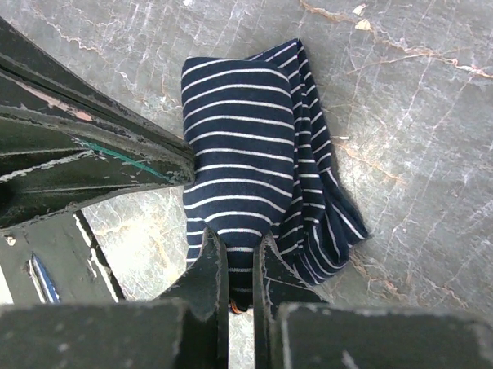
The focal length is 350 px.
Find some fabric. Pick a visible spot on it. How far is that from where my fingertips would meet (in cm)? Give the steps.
Where the fingertips would meet: pixel (244, 236), depth ≈ 15.0 cm
Fabric: pixel (263, 191), depth ≈ 13.2 cm
Forward = object depth − fingertip depth = 13.2 − 15.0 = -1.8 cm
Right of the fingertips ≈ 0.7 cm
Down from the fingertips ≈ -1.9 cm
Distance = √(forward² + right² + down²) = √((-1.8)² + 0.7² + (-1.9)²) = 2.7 cm
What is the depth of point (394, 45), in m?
0.145
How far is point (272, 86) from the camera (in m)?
0.141
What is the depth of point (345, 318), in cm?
3.3
